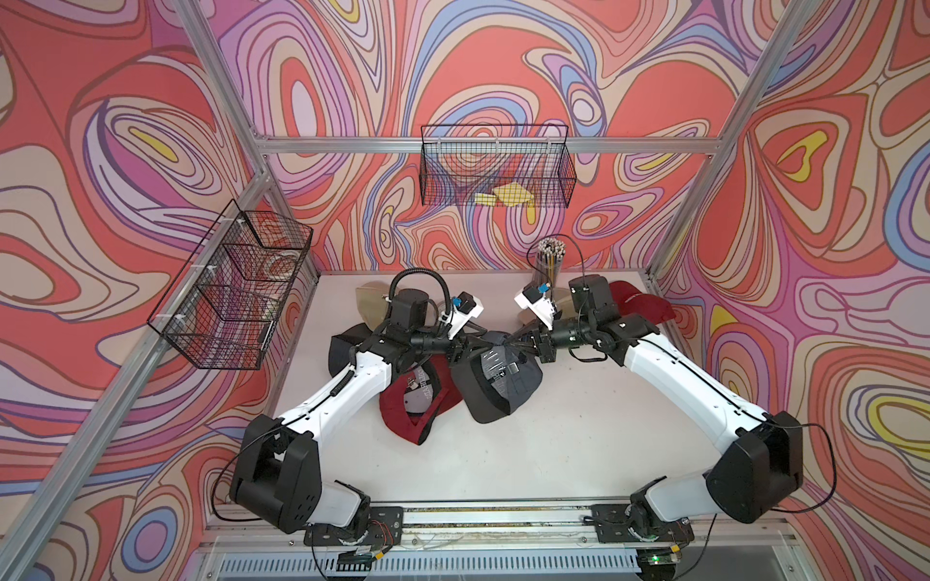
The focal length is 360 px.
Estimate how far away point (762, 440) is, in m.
0.469
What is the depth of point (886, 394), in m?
0.569
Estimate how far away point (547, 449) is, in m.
0.857
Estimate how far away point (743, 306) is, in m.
0.867
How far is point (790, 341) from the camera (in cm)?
73.5
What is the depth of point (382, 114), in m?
0.880
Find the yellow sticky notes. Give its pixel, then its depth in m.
(511, 193), 0.925 m
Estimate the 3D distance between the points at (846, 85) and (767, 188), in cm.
21.1
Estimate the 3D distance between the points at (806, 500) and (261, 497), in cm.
98.1
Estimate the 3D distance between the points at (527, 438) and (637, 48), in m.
0.927
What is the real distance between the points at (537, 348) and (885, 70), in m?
0.715
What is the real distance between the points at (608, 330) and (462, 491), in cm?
49.9
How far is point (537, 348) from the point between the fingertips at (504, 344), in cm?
7.0
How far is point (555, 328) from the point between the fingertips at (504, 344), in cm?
11.4
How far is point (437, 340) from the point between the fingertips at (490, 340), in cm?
12.9
